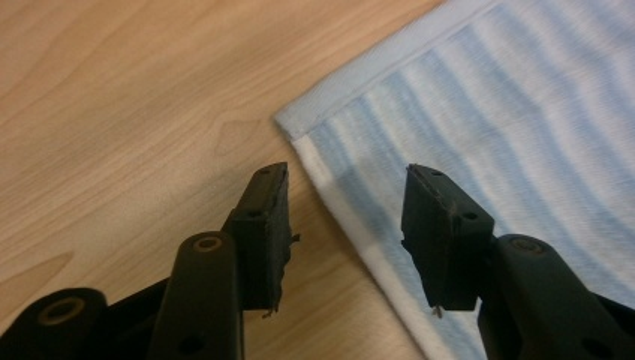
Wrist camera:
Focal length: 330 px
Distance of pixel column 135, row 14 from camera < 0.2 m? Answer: yep
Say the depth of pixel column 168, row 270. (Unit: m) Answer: 0.121
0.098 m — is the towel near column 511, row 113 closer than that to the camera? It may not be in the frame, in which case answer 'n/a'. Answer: nope
